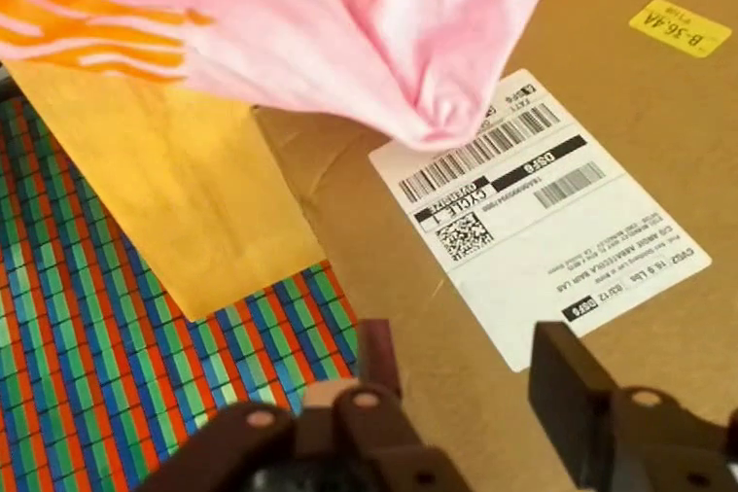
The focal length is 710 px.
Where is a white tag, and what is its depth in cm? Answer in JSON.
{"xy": [556, 243], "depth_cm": 33.9}
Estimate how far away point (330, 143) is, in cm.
41.5
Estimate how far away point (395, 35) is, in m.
0.369
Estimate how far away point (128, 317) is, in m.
0.927
